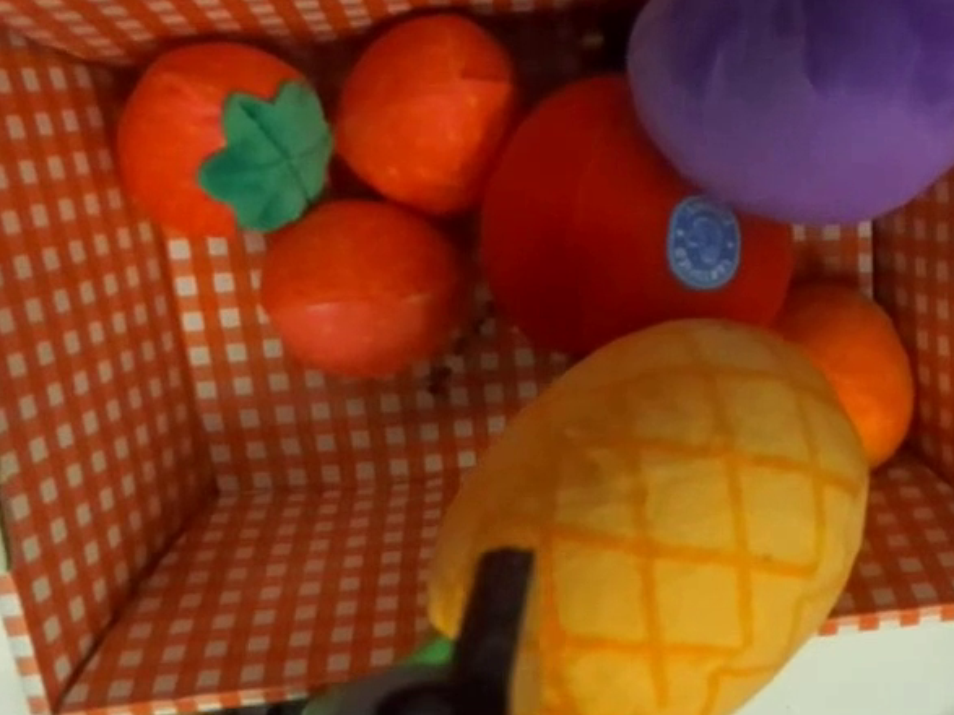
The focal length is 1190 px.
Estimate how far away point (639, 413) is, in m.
0.235
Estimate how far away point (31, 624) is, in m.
0.284
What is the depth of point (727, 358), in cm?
24.6
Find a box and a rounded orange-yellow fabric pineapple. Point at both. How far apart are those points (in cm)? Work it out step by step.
Box: at (47, 255), depth ≈ 29.4 cm
Rounded orange-yellow fabric pineapple: at (681, 525), depth ≈ 22.7 cm
Difference in the image plane ≈ 16.5 cm
Depth difference = 29.4 - 22.7 = 6.7 cm
Straight-line distance = √(difference in the image plane² + depth difference²) = √(16.5² + 6.7²) = 17.8 cm
